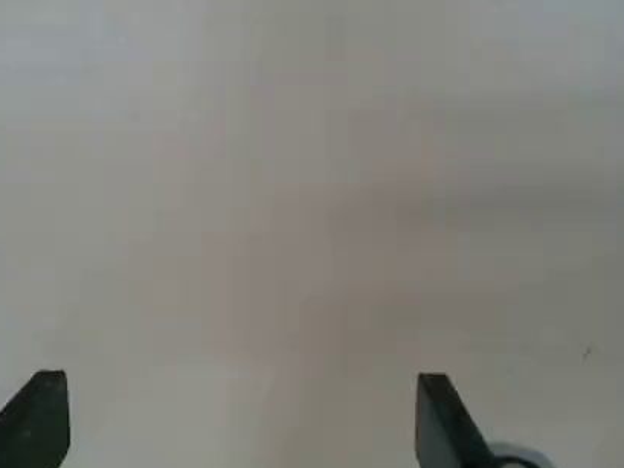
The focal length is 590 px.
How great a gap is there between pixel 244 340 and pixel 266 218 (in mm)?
140

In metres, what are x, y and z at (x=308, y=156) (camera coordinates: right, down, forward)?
(-0.004, -0.080, 0.601)

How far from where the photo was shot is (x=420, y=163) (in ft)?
1.99

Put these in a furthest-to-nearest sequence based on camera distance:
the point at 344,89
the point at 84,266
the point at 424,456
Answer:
the point at 84,266 > the point at 344,89 > the point at 424,456

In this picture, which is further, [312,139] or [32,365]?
[32,365]

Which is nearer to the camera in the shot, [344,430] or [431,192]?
[431,192]

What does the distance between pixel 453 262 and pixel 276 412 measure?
258 millimetres

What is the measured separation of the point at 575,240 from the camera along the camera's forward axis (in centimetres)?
63.6

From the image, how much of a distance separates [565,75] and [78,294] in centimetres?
55.2

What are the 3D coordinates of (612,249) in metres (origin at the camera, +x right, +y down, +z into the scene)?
(0.315, 0.015, 0.640)

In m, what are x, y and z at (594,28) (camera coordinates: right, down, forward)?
(0.275, -0.201, 0.577)

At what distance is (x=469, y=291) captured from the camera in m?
0.65

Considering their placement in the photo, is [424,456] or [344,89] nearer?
[424,456]

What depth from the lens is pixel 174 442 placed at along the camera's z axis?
0.69 meters

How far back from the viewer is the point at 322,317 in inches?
25.57

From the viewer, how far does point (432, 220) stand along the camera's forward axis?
24.59 inches

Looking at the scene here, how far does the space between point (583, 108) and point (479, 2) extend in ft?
0.49

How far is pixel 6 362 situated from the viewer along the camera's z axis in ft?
2.14

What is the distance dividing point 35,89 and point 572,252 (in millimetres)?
580

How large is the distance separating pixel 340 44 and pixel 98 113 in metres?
0.25

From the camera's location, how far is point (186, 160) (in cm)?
59.7

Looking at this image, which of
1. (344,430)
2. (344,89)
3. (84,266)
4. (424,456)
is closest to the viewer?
(424,456)

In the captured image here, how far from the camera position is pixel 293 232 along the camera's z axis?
62.2 cm
